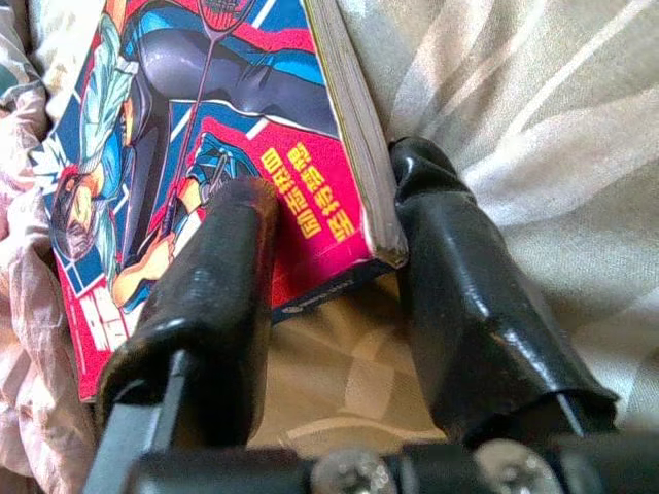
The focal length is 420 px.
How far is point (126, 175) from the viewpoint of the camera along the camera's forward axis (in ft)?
0.55

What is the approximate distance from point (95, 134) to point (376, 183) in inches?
6.44

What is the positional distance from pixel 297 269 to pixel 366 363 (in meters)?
0.03

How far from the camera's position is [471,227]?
0.08 meters

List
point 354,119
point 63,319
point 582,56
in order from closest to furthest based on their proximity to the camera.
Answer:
point 582,56 < point 354,119 < point 63,319

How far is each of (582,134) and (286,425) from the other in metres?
0.12

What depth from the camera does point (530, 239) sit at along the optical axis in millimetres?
80

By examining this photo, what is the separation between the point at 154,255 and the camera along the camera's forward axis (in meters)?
0.15

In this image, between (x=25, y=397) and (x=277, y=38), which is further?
(x=25, y=397)

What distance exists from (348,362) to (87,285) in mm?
155

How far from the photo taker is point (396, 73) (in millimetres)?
93

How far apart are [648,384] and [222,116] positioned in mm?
116

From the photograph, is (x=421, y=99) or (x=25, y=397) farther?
(x=25, y=397)

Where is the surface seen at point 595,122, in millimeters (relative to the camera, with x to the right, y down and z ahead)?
(48, -21, 72)

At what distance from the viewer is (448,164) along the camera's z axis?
0.304 ft

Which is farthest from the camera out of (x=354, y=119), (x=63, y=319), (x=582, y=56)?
(x=63, y=319)

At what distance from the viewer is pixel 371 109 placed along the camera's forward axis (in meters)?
0.10

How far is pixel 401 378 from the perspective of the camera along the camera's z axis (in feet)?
0.34

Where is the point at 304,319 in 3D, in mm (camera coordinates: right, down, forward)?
(-6, 20, 110)

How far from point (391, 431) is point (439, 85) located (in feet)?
0.30

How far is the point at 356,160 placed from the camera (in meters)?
0.09

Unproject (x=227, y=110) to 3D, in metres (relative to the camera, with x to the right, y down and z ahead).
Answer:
(-0.028, -0.037, 0.115)

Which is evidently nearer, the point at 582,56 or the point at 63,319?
the point at 582,56
